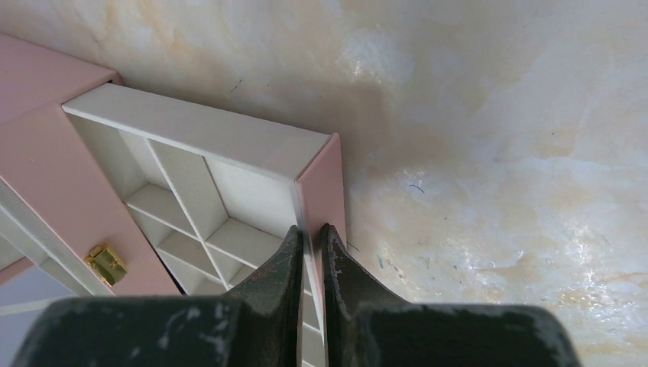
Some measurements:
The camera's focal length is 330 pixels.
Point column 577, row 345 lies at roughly 0.15 m from the camera.
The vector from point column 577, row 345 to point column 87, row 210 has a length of 0.28 m.
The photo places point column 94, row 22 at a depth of 0.17 m.
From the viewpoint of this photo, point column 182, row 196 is 0.19 m away.
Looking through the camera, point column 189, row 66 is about 0.16 m away.
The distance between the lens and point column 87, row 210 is 0.21 m.
